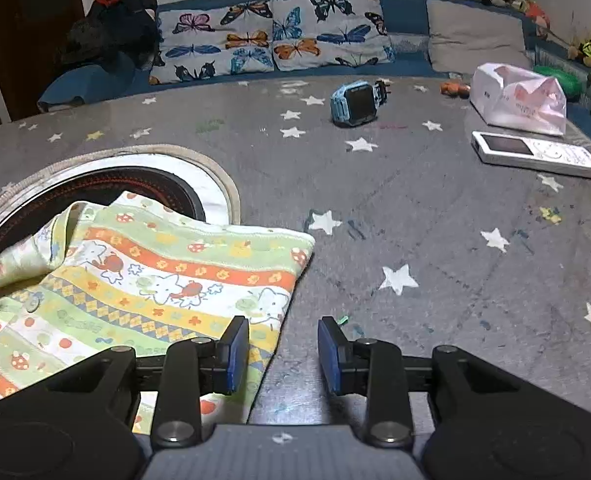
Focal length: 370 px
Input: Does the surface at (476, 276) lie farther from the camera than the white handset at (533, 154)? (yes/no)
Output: no
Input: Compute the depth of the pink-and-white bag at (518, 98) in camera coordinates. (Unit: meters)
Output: 0.351
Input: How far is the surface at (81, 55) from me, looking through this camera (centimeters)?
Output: 119.5
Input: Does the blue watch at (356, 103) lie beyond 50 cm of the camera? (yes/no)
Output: no
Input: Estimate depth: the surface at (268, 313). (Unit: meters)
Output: 0.190
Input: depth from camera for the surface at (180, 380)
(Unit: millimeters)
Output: 77
